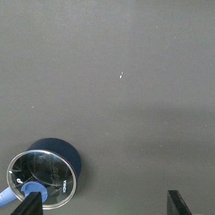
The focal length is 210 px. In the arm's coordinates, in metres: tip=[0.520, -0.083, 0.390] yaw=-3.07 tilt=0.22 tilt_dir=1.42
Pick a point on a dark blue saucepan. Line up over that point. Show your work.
Dark blue saucepan: at (53, 160)
Going straight down, the gripper lands at: (122, 102)
Offset right in the picture ≈ -0.160 m
Offset up in the picture ≈ -0.120 m
Picture right, in the arm's axes = (cos(yaw), sin(yaw)) = (cos(-3.07), sin(-3.07)) = (-0.997, -0.072)
Picture up, in the arm's axes = (-sin(yaw), cos(yaw)) = (0.072, -0.997)
Move = offset right × picture right + offset up × picture up = -0.160 × (-0.997, -0.072) + (-0.120) × (0.072, -0.997) = (0.151, 0.131) m
New position = tip + move = (0.520, -0.083) + (0.151, 0.131) = (0.671, 0.048) m
Length of the move = √(0.151² + 0.131²) = 0.200 m
Lined up already (within 0.02 m)? 0.200 ≥ 0.02, so no
